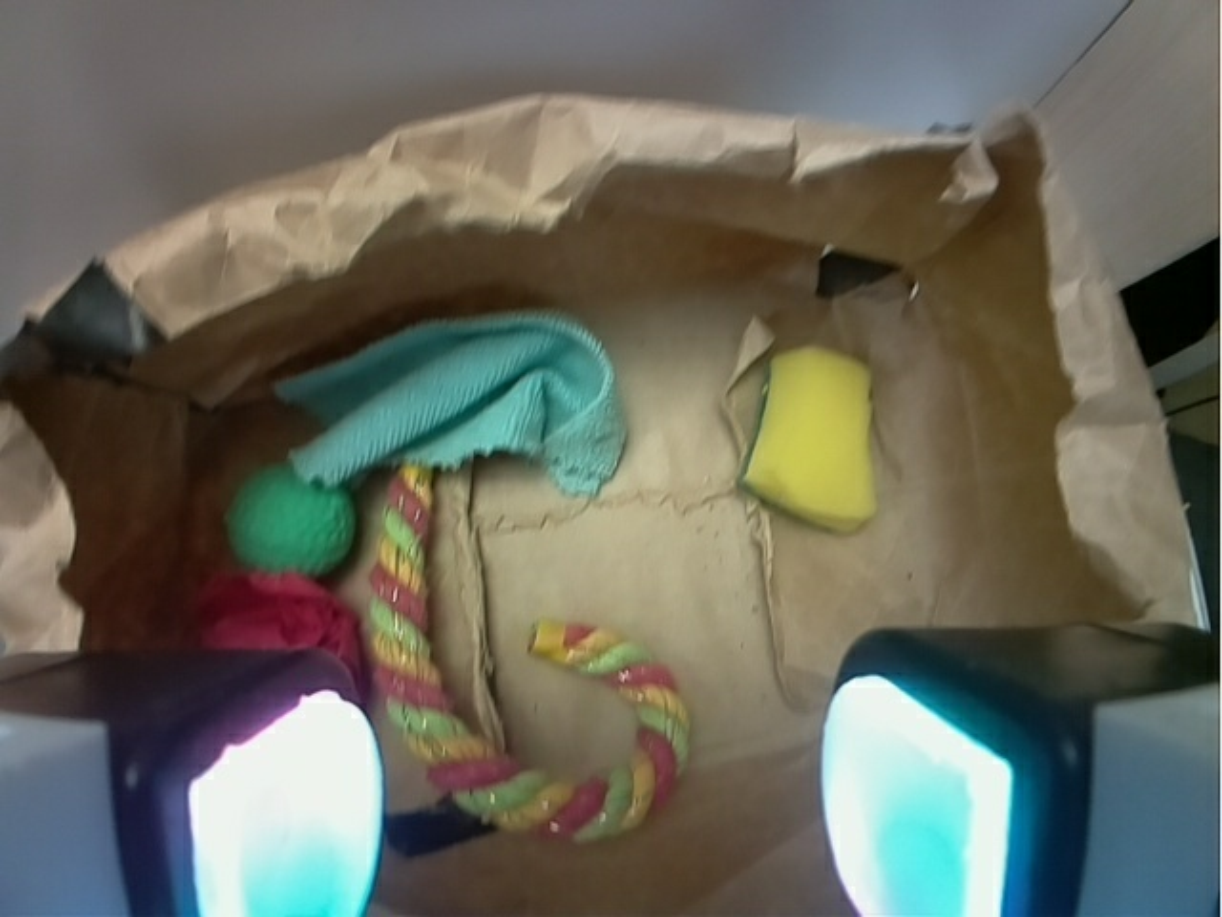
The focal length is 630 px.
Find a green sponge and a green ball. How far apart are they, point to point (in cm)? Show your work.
Green sponge: at (816, 436), depth ≈ 21.1 cm
Green ball: at (293, 522), depth ≈ 20.0 cm
Gap across the image ≈ 17.4 cm
Depth gap = 21.1 − 20.0 = 1.1 cm
Straight-line distance = √(gap across the image² + depth gap²) = √(17.4² + 1.1²) = 17.4 cm
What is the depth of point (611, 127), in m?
0.138
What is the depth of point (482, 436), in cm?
21.1
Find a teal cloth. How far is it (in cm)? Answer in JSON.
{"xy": [480, 400], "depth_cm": 21.9}
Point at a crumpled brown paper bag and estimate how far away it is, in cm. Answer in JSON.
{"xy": [575, 161], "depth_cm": 14.3}
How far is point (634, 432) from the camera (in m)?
0.246
